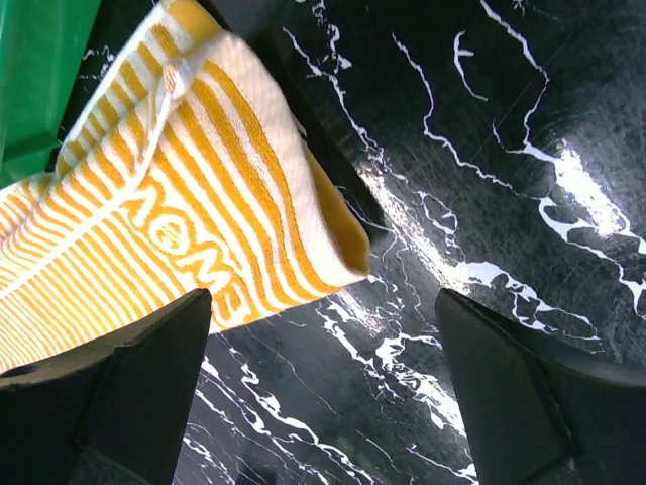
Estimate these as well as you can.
[request] The spot at (49,380) vs the spot at (454,353): is the first one farther from the camera?
[reply] No.
[request] Depth reading at the spot at (63,129)?
[reply] 251 mm.
[request] Give me the depth of the spot at (71,464).
[reply] 70 mm.
